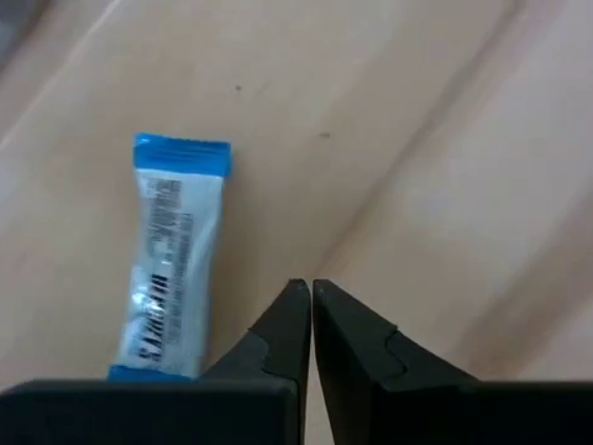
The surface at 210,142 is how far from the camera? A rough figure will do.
13 centimeters

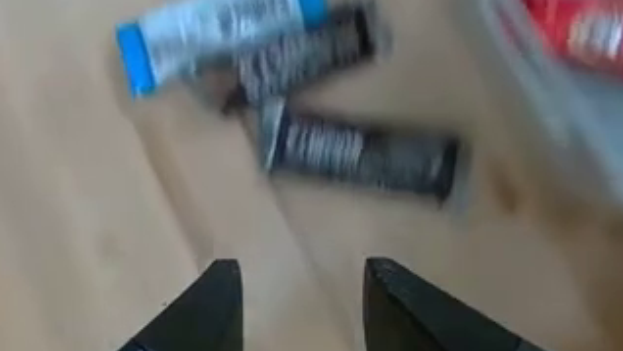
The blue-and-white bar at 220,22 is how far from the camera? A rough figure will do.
27 centimeters

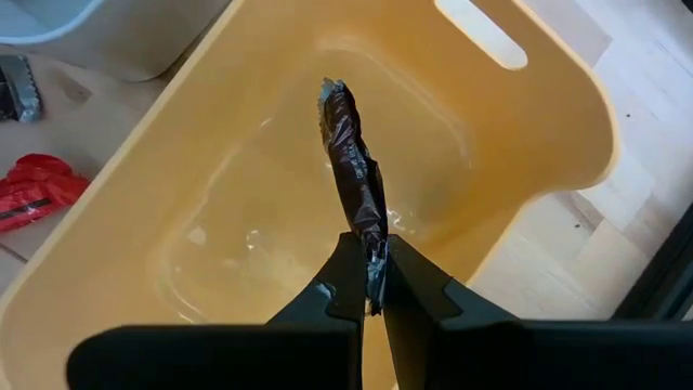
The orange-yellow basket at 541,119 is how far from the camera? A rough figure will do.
15 centimeters

